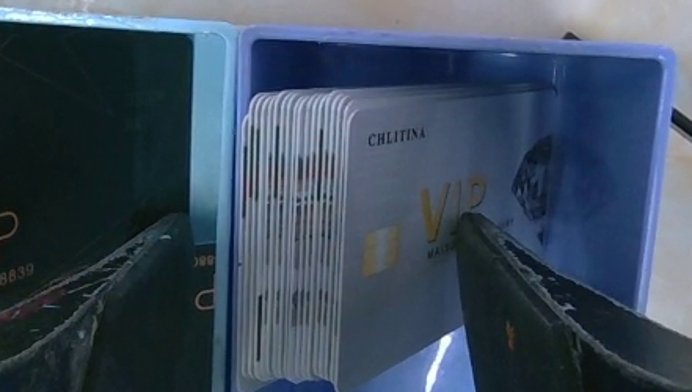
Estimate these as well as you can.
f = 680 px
estimated 3D distance, point (375, 165) to point (537, 156) = 6.1 centimeters
point (258, 3) distance from viewpoint = 18.6 centimeters
distance point (146, 71) to point (258, 3) = 3.7 centimeters
closer to viewer point (375, 165) vs point (146, 71) = Point (375, 165)
foreground pick, point (537, 156) vs point (367, 226) = Point (367, 226)
nearest pick (point (203, 87), point (496, 192)) = Point (496, 192)
Euclidean point (367, 226)–point (496, 192) = 4.3 centimeters
